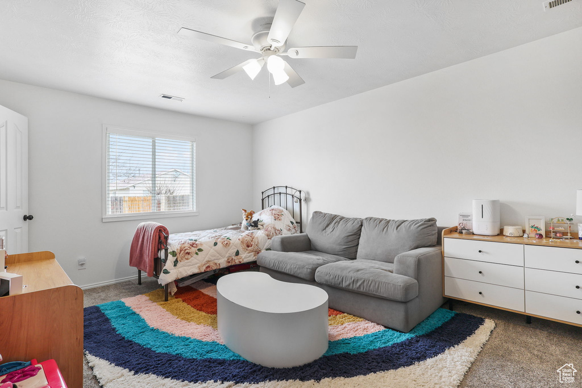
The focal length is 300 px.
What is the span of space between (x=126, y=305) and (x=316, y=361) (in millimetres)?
2150

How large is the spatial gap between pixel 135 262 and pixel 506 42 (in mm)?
4455

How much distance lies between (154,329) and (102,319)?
61cm

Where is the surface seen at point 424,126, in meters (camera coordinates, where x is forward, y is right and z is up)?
(3.30, 1.48, 0.75)

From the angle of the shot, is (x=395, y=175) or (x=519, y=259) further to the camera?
(x=395, y=175)

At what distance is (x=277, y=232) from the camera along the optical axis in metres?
4.18

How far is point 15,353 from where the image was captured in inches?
45.8

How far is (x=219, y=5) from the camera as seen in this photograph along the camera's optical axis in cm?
202

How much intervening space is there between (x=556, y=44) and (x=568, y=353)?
2418 mm

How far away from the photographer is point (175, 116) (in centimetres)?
453

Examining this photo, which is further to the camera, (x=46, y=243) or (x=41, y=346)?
(x=46, y=243)

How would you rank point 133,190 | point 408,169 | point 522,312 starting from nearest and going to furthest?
point 522,312, point 408,169, point 133,190

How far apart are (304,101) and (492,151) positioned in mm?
2351

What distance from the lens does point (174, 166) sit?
14.9ft

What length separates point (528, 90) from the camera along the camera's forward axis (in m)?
2.66

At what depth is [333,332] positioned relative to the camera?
2.37 meters

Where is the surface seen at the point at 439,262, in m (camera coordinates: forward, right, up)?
(2.76, 1.37, -0.63)

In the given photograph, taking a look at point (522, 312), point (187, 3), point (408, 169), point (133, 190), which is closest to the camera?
point (187, 3)

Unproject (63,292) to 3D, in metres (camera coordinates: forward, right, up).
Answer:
(1.27, -0.97, -0.42)

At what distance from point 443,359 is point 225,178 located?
13.2 ft

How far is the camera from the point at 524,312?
2371 millimetres

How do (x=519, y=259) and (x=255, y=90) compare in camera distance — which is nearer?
(x=519, y=259)

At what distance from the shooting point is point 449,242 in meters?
2.76
